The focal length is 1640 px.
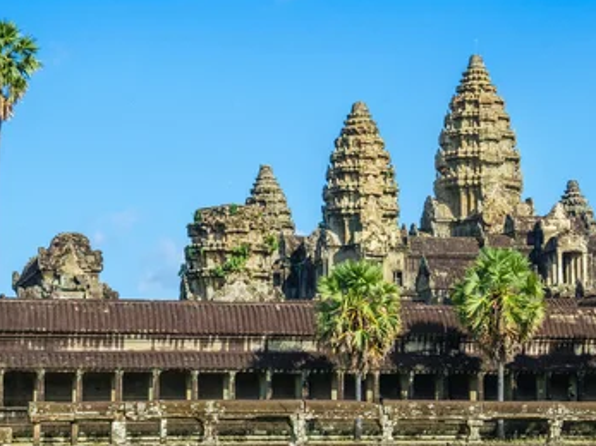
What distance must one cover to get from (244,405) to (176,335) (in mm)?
45074

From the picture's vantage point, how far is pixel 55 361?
68.2 meters

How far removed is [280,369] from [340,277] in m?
6.41

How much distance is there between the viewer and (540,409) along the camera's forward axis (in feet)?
85.0

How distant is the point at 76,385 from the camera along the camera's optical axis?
68169mm

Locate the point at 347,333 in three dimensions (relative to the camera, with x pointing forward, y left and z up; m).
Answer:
(64.40, -1.95, -4.35)

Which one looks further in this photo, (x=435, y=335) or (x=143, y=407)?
(x=435, y=335)

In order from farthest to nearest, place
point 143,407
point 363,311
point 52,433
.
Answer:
point 363,311, point 52,433, point 143,407

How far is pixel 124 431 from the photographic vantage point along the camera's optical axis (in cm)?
2579

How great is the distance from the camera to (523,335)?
218 feet

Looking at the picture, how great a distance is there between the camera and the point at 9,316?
69.7 m

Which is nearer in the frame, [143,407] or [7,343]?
[143,407]

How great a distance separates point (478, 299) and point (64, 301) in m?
18.1

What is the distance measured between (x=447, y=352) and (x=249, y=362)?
29.7 ft

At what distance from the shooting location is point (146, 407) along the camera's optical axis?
25467mm

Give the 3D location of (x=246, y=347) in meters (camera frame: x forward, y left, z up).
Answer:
(71.36, 2.24, -5.41)

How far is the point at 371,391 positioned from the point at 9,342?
629 inches

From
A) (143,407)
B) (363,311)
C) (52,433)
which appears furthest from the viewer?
(363,311)

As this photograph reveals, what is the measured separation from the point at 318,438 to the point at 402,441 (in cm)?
768

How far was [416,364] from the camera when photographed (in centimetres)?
7137

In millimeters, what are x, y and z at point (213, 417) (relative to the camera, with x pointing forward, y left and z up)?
(25157, 1287, -2983)

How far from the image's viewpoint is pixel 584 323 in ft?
245
